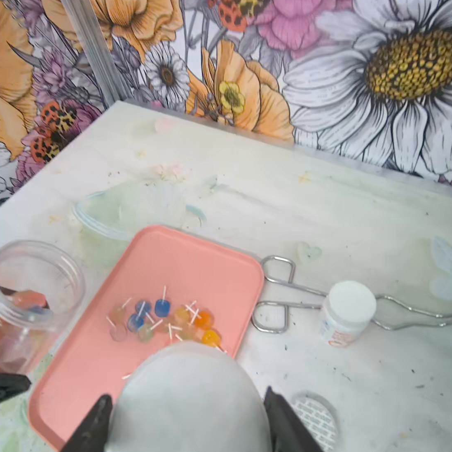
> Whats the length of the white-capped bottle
7 cm.
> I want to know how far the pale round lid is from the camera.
8 cm.
